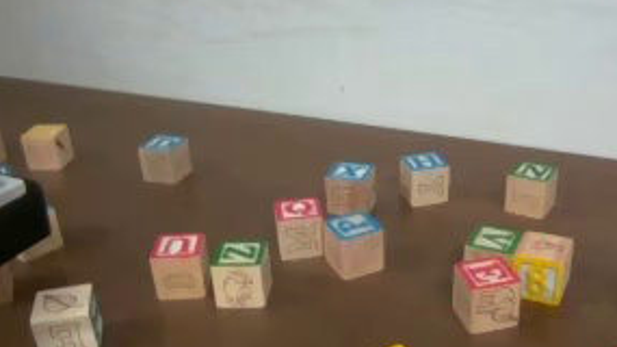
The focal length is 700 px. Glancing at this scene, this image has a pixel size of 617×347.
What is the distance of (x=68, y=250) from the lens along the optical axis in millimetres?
512

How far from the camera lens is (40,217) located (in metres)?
0.308

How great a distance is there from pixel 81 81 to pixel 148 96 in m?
0.101

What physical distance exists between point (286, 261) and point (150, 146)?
0.184 m

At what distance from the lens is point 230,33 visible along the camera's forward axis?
2.391 ft

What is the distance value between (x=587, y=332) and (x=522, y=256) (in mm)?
57

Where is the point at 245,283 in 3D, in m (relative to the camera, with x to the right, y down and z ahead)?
(-0.036, 0.066, 0.423)

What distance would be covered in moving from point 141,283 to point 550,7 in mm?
383

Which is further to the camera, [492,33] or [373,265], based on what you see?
[492,33]

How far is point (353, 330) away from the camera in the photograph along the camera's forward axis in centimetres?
40.2

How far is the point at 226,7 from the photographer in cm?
72.0

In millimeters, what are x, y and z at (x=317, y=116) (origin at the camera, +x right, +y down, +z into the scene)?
(11, -57, 719)

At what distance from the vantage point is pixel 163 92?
31.63 inches

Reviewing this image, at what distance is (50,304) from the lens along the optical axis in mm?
395

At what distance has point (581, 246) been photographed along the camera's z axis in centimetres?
46.7

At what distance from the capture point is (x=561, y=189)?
0.543 meters

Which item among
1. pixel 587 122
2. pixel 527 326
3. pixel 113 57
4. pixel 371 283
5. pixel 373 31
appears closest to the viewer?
pixel 527 326

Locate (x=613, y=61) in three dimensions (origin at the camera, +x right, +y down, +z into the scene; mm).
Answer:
(249, -91, 558)

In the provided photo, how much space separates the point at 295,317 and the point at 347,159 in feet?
0.760

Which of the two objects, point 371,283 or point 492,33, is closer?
point 371,283

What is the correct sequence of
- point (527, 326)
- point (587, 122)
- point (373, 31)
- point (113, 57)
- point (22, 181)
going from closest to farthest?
point (22, 181) → point (527, 326) → point (587, 122) → point (373, 31) → point (113, 57)

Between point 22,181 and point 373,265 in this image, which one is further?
point 373,265

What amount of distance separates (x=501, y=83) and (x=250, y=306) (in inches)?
12.50
